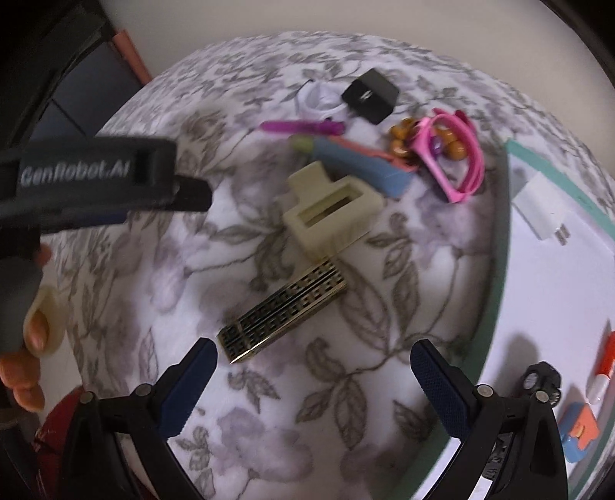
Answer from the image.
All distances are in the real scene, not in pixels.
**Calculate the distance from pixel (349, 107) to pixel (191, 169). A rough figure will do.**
17 centimeters

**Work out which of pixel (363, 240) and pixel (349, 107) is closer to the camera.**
Pixel (363, 240)

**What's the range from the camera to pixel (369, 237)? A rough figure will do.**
15 centimeters

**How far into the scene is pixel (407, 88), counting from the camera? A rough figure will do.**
19 centimeters

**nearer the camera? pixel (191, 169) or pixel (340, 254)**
Pixel (340, 254)

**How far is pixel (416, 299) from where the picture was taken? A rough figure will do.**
13 centimeters

